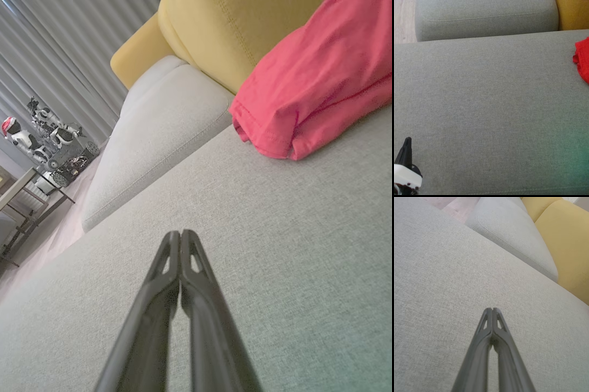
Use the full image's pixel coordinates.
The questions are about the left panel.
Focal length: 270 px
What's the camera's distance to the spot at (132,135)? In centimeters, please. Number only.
91.4

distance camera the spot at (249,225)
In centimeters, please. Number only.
24.1

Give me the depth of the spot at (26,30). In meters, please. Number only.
3.100

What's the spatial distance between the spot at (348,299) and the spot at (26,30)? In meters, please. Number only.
4.119

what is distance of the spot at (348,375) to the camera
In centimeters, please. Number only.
13.6

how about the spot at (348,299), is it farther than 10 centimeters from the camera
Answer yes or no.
yes

